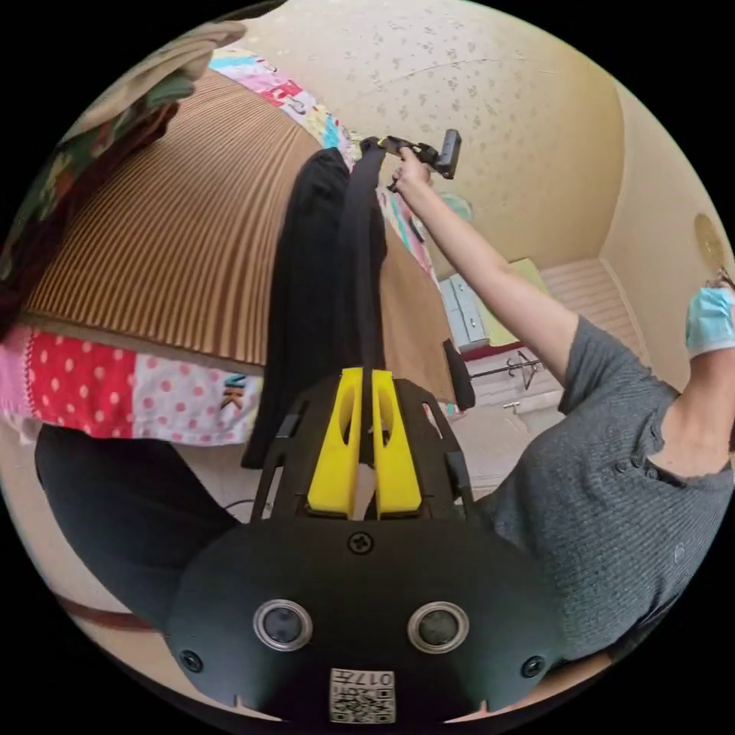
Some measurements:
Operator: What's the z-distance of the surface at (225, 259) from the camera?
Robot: 21.8cm
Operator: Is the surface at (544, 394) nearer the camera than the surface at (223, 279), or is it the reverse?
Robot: the surface at (223, 279)
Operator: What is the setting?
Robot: A bedroom, beside a bed
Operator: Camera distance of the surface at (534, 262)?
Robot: 219.5cm
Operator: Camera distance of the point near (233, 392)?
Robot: 22.7cm
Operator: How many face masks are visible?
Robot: There is one face mask.
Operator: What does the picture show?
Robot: A person in a grey top and a face mask uses hand-held grippers to handle a black garment on a bed.
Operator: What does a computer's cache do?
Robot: It keeps frequently used data close at hand so it can be accessed faster.
